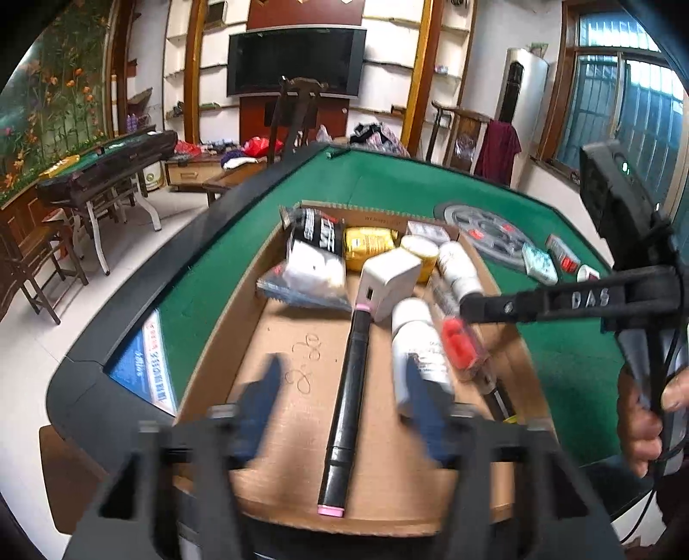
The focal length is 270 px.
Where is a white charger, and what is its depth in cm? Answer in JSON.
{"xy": [389, 282], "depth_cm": 18.5}
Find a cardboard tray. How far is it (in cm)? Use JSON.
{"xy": [279, 344], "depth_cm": 18.3}
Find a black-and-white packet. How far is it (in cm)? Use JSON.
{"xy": [316, 254], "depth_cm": 20.5}
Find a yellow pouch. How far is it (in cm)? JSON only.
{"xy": [368, 245], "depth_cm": 24.9}
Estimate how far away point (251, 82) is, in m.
1.730
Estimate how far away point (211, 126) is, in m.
2.146
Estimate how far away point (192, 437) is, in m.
0.064
